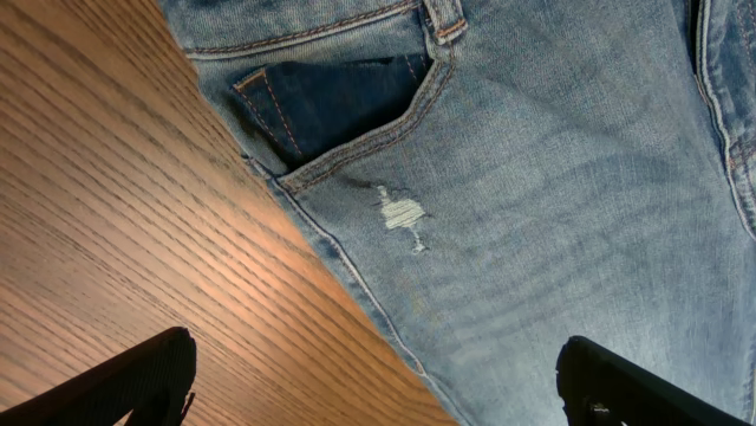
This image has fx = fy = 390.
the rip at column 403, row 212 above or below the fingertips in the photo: above
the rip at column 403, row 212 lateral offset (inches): right 0.5
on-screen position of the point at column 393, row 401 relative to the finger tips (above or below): below
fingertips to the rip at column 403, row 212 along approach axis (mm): 105
